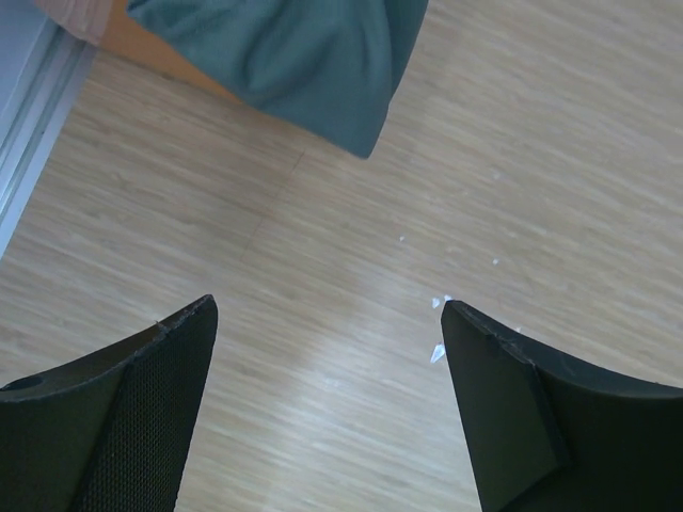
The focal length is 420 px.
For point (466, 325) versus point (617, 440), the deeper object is point (466, 325).
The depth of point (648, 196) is 356mm.
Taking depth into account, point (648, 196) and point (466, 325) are 330mm apart.
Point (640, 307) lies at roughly 354mm from the camera.
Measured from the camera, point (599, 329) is 351mm away.
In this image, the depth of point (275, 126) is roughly 335mm.
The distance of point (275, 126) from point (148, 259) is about 145mm.
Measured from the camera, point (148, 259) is 325mm away.
